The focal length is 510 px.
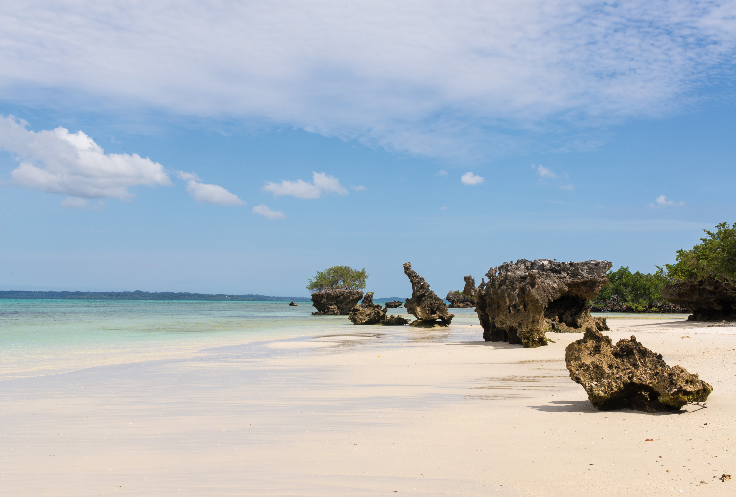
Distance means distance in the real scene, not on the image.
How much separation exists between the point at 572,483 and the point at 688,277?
2455cm

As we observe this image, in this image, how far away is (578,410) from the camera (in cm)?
563

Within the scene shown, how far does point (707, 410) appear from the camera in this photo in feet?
16.8

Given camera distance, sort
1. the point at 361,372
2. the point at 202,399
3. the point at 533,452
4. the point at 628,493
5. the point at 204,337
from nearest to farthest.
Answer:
the point at 628,493
the point at 533,452
the point at 202,399
the point at 361,372
the point at 204,337

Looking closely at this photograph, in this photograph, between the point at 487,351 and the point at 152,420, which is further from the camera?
the point at 487,351

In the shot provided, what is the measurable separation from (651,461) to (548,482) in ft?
3.08

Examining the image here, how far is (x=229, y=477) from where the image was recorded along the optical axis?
150 inches

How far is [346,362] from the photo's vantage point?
1109cm

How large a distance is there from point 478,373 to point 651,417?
3.99 metres

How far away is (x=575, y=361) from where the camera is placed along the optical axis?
19.4 ft

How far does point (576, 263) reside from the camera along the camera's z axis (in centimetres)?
1747

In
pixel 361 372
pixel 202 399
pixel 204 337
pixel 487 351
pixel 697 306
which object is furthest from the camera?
pixel 697 306

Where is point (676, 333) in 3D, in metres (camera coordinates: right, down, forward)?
(8.98, 2.47, 14.77)

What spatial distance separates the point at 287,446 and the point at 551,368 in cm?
658

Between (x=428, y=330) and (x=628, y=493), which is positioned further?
(x=428, y=330)

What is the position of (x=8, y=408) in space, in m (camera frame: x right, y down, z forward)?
(-4.61, 2.06, 6.52)

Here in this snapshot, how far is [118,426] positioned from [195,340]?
13133 mm

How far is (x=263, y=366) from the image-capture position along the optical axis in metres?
10.4

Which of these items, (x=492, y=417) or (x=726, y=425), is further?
(x=492, y=417)

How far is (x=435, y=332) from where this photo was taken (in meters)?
22.5

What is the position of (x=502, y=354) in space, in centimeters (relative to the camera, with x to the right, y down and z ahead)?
(319, 250, 1202)

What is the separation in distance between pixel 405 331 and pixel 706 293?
13.4 metres

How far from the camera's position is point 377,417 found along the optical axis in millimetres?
5660
